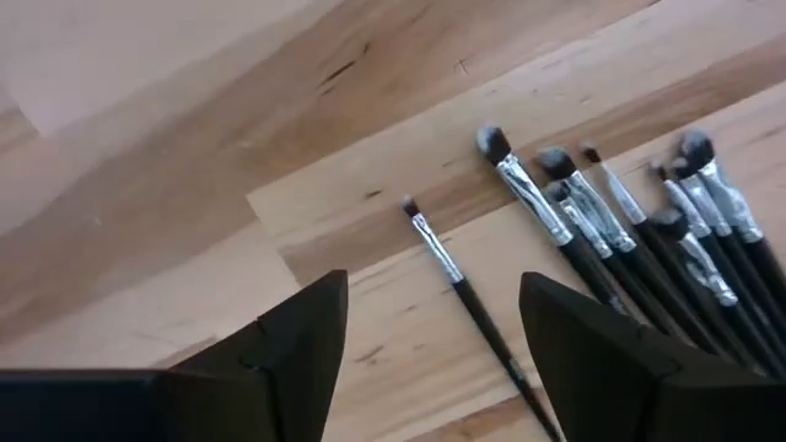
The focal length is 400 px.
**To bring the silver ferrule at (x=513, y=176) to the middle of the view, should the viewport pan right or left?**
Right.

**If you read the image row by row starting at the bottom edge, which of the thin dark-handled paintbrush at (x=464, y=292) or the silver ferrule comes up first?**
The thin dark-handled paintbrush.

